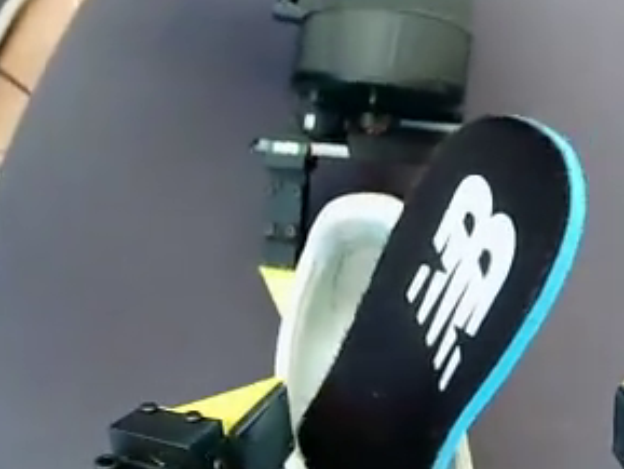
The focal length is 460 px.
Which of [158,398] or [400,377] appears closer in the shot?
[400,377]

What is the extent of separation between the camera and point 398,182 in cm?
29.2

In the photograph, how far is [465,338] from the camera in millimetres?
117

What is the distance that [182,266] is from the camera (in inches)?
11.77

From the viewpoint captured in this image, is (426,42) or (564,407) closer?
(426,42)

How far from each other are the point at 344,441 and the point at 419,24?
151 millimetres

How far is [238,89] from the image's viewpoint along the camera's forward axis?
1.079 feet

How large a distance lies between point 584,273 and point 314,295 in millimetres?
187

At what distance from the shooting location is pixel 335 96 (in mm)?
167

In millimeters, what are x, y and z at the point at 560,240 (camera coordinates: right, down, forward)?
(57, 2, 93)

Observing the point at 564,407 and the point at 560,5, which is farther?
the point at 560,5

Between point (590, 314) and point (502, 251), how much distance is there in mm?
199

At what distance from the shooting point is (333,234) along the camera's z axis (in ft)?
0.602

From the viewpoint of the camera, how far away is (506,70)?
30.6 cm

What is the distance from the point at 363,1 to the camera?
17.5 cm

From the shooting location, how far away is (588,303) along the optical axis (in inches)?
9.99

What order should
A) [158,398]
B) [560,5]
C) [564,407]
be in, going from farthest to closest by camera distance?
1. [560,5]
2. [158,398]
3. [564,407]

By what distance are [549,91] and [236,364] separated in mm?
295

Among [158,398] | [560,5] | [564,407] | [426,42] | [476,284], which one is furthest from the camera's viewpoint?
[560,5]

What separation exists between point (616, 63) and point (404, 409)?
33.8 cm

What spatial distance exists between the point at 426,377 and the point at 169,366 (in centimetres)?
20.6

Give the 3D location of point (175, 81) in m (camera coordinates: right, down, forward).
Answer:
(-0.115, -0.117, 0.340)

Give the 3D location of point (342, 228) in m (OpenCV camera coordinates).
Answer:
(0.012, -0.003, 0.180)
